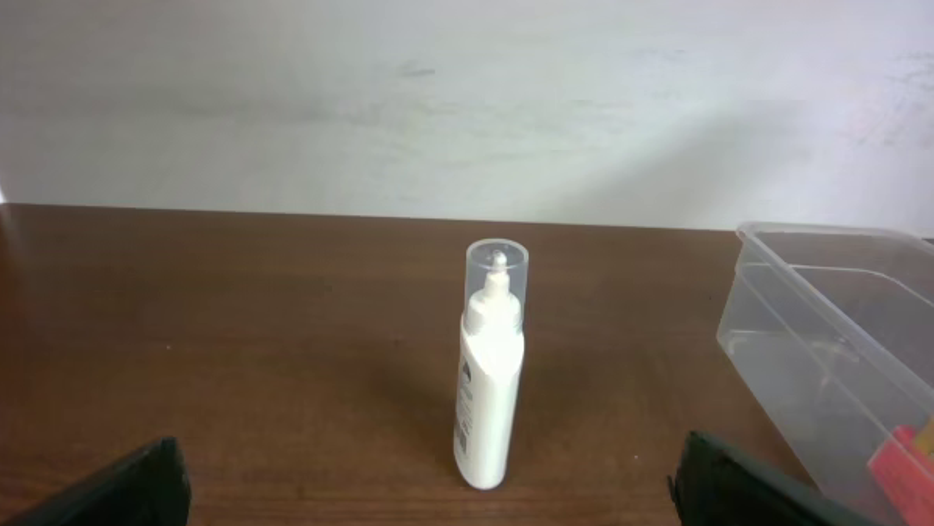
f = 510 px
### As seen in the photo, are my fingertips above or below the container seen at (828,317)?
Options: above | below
below

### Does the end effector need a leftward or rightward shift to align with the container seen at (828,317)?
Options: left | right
right

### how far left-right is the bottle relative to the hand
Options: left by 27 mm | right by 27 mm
right by 27 mm

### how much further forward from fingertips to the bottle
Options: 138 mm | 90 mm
138 mm

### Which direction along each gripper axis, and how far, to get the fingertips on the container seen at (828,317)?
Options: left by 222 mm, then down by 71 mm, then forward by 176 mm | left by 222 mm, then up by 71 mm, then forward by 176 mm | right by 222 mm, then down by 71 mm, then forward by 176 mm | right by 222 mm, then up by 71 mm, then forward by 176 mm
right by 222 mm, then down by 71 mm, then forward by 176 mm

